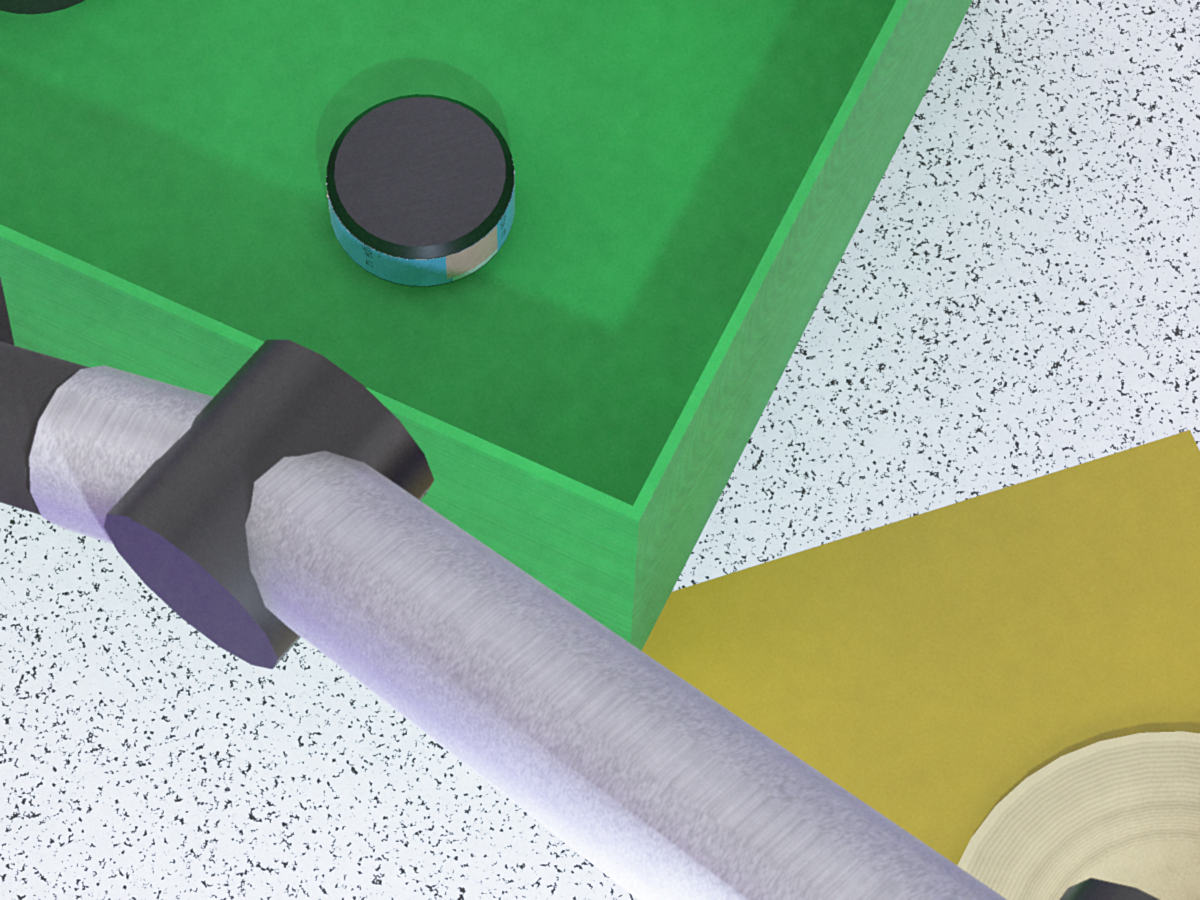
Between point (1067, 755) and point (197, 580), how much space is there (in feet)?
1.782

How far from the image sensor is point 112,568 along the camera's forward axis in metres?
1.410

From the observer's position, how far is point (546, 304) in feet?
4.805

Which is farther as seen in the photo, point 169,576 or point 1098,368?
point 1098,368

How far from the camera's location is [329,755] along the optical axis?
4.515 feet

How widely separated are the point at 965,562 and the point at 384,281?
29.2 cm

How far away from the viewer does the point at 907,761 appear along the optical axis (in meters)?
1.379

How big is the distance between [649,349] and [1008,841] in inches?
10.91

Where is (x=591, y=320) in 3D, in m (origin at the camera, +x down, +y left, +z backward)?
(-0.059, 0.004, -1.461)

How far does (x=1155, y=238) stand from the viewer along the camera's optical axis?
148.7cm

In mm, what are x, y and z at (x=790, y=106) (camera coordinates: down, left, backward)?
(-160, -89, -1510)

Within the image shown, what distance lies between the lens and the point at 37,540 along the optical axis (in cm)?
141.5

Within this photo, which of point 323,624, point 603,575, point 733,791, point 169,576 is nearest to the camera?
point 733,791

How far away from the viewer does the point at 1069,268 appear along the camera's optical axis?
4.855 feet

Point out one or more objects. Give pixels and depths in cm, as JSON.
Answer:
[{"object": "can", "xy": [421, 190], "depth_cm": 144.8}]

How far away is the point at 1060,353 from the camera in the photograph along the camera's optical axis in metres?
1.462

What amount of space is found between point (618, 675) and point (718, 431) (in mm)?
534

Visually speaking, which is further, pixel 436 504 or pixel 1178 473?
pixel 1178 473
